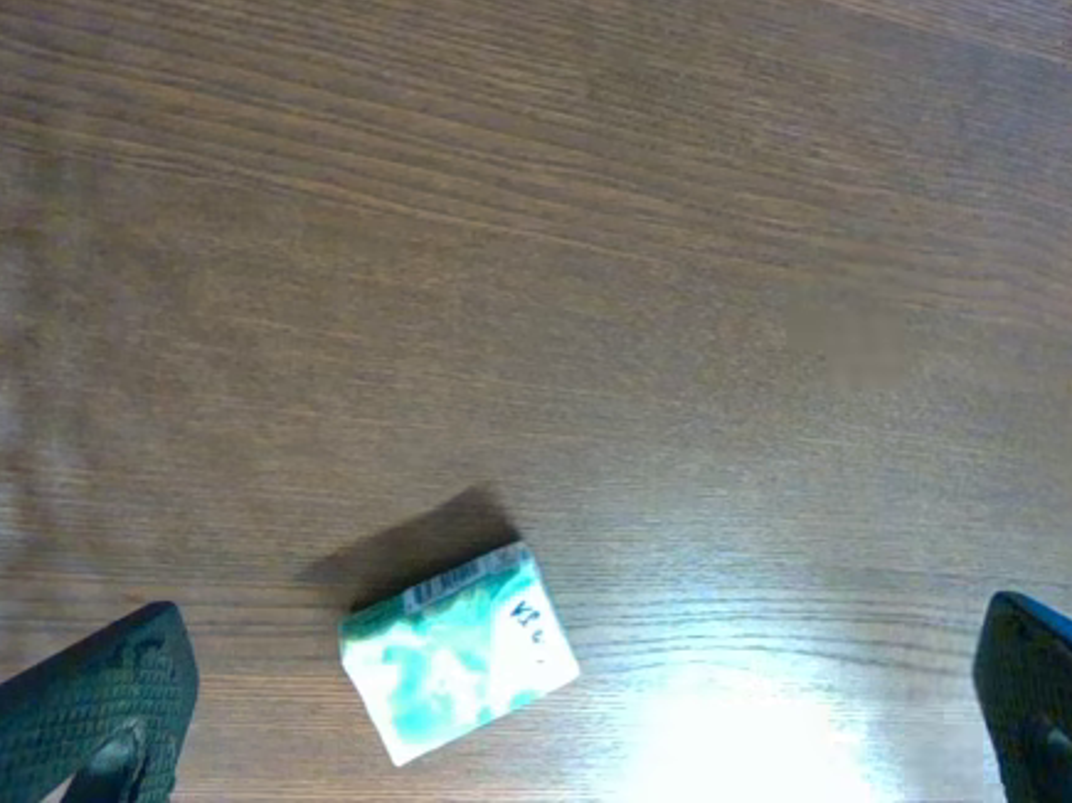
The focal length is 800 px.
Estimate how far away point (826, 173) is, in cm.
31.0
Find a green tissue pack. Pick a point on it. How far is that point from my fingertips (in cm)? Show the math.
Where the fingertips would meet: pixel (582, 643), depth ≈ 9.5 cm
Green tissue pack: pixel (454, 646), depth ≈ 28.2 cm
Forward = object depth - fingertip depth = 28.2 - 9.5 = 18.7 cm
Right of the fingertips ≈ -4.7 cm
Down from the fingertips ≈ 6.7 cm
Distance = √(forward² + right² + down²) = √(18.7² + (-4.7)² + 6.7²) = 20.4 cm
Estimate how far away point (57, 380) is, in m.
0.26
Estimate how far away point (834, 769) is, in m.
0.37
